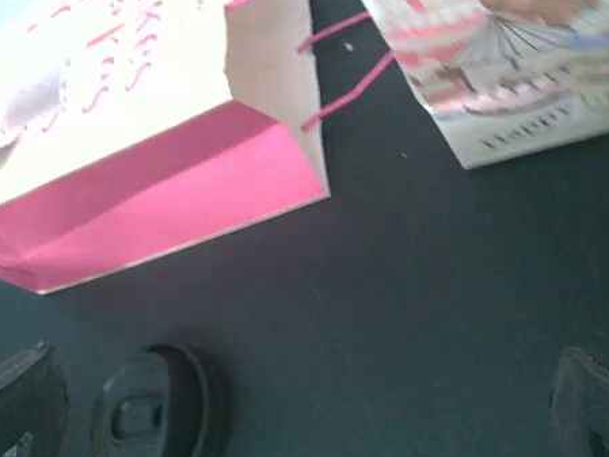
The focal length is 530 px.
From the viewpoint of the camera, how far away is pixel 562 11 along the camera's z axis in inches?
7.26

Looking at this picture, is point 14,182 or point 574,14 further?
point 14,182

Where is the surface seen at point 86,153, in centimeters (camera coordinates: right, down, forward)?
(-12.0, -4.1, 28.6)

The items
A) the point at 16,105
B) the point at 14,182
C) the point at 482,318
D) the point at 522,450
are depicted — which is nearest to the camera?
the point at 522,450

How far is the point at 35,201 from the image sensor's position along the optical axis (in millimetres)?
314

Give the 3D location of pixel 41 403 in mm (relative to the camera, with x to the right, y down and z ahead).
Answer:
(-44, 29, 89)

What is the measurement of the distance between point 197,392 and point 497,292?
16.5 centimetres

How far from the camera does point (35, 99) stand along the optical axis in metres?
0.34

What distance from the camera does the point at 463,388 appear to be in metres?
0.24

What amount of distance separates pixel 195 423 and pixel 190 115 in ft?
0.53

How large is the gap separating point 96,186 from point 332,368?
0.17 metres

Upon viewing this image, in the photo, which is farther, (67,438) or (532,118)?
(67,438)

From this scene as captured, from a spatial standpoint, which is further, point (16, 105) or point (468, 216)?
point (16, 105)

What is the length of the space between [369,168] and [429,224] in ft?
0.18

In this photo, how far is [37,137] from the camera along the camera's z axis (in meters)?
0.32

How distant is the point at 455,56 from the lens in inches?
8.24

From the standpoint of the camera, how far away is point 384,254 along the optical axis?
0.956 ft

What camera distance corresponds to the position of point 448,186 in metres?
0.29

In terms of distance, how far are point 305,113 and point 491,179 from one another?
124 mm

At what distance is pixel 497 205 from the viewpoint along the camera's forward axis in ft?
0.89

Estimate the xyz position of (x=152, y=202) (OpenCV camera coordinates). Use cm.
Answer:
(-9.5, -1.6, 33.1)

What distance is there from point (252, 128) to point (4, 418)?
0.22m

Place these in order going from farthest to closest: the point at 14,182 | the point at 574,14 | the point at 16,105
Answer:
the point at 16,105 → the point at 14,182 → the point at 574,14
